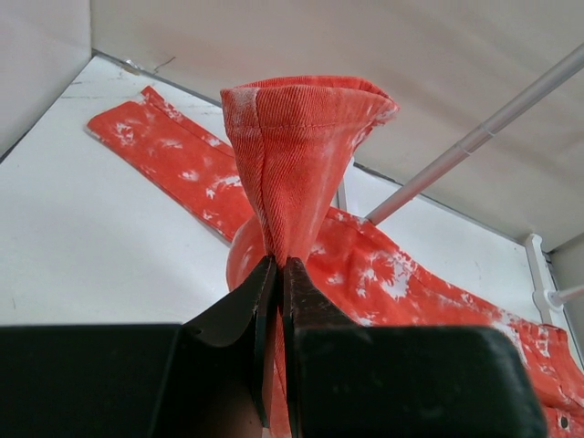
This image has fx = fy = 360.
lens-to-cloth near [301, 137] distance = 0.131 metres
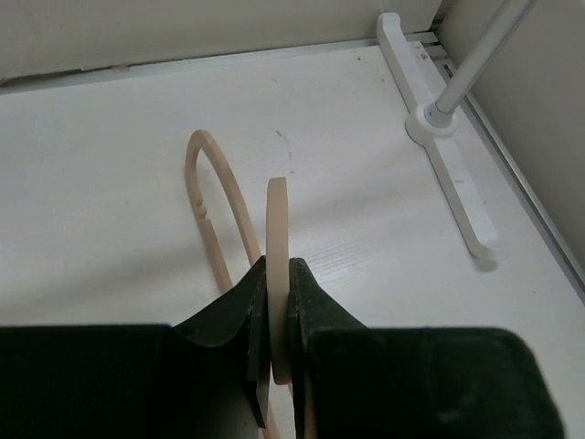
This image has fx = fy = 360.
lens-to-curved hook near [192, 168] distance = 0.378 metres
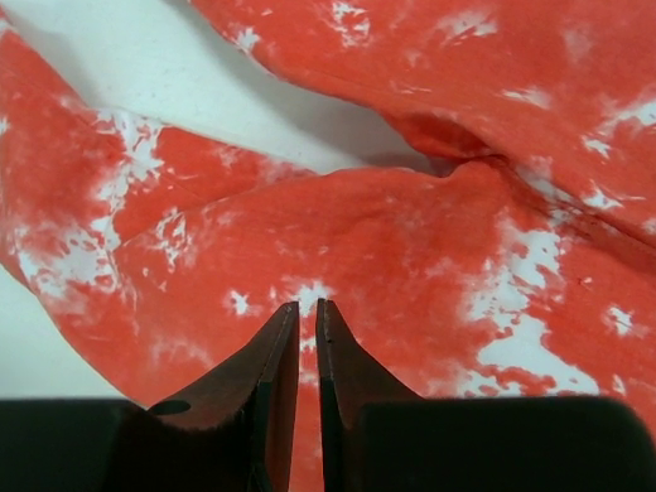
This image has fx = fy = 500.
lens-to-crotch near [487, 172] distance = 0.242 metres
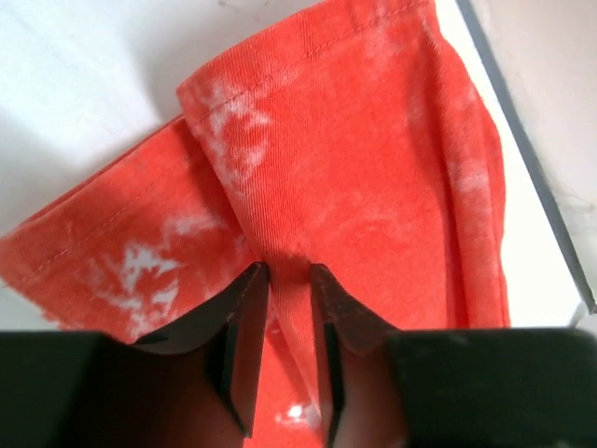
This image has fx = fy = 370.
lens-to-trousers near [373, 139] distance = 0.165 metres
